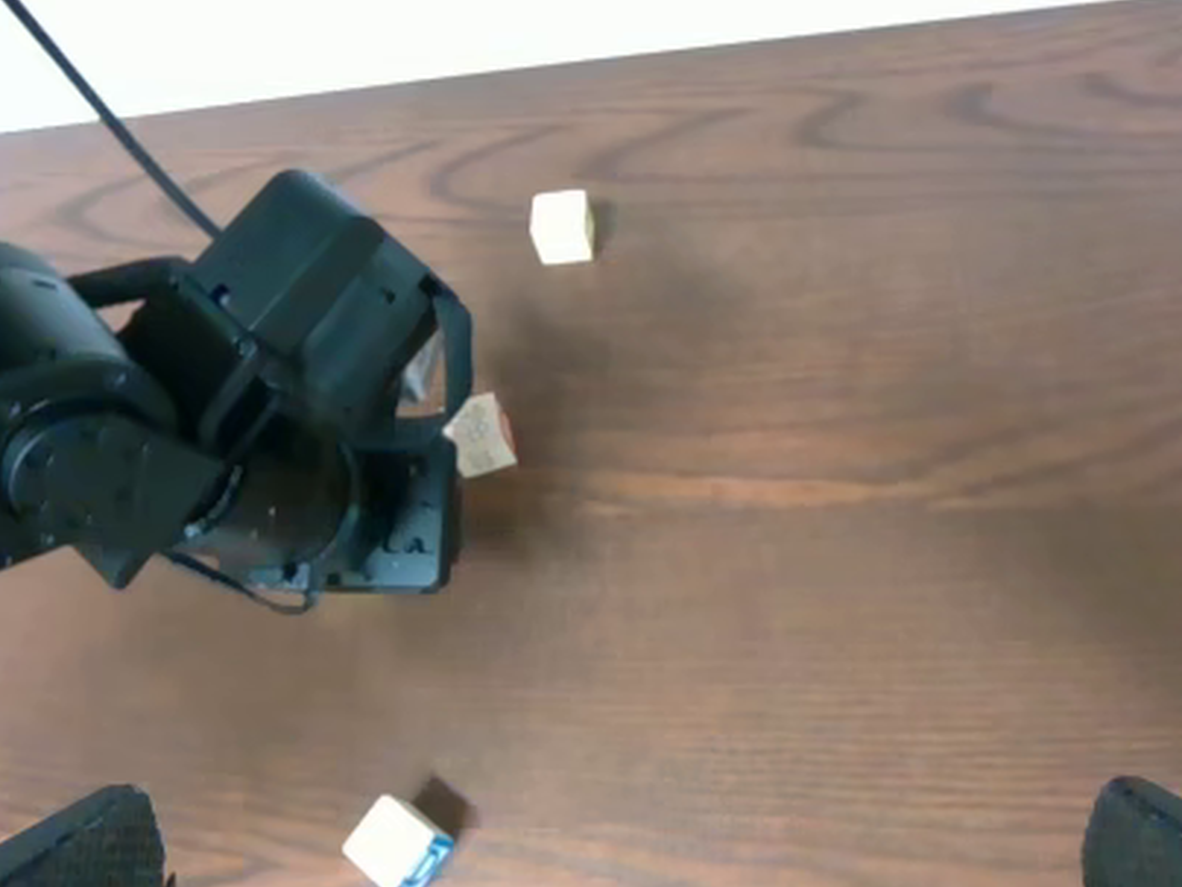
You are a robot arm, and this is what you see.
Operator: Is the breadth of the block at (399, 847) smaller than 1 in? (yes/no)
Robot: no
